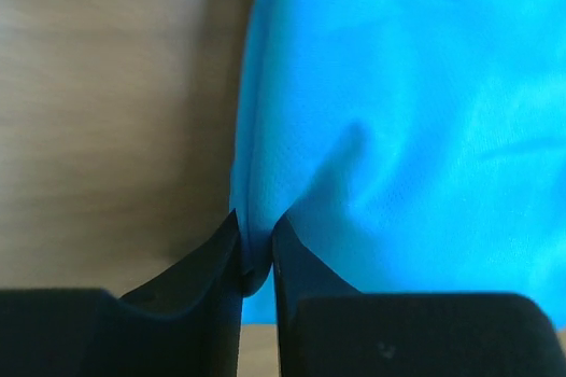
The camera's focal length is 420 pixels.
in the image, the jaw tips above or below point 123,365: above
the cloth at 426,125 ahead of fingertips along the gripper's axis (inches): 1.8
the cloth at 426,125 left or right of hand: right
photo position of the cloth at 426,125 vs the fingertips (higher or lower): higher
